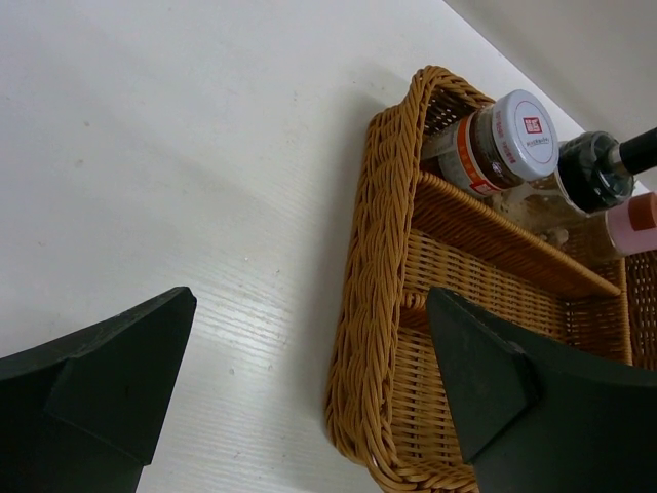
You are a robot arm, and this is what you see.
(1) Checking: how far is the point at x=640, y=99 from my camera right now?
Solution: 20.6 in.
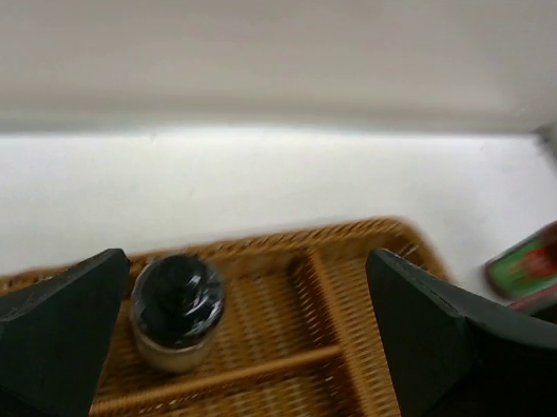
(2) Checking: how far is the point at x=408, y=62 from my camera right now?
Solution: 19.9 in.
